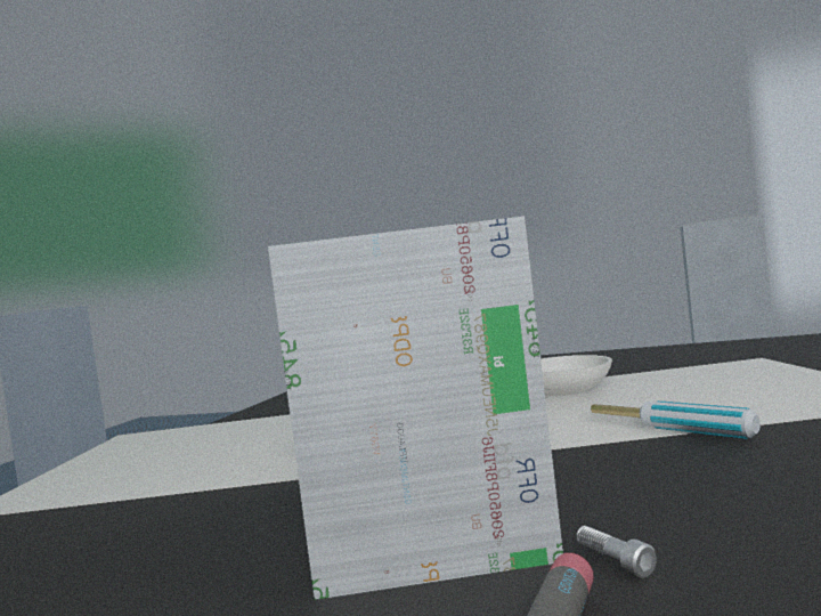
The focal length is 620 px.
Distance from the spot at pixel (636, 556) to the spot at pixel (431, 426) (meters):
0.089
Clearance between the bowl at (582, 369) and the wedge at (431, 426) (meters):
0.160
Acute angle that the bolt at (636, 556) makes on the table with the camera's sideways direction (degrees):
62
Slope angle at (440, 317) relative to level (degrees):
90
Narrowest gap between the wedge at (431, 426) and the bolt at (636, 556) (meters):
0.008
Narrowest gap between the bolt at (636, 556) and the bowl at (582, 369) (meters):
0.284
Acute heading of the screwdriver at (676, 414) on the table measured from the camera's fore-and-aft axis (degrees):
39
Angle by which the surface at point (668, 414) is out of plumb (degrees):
22
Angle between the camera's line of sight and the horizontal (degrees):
2
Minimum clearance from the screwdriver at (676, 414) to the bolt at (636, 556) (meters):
0.165
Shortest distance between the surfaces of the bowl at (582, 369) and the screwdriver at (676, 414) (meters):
0.075
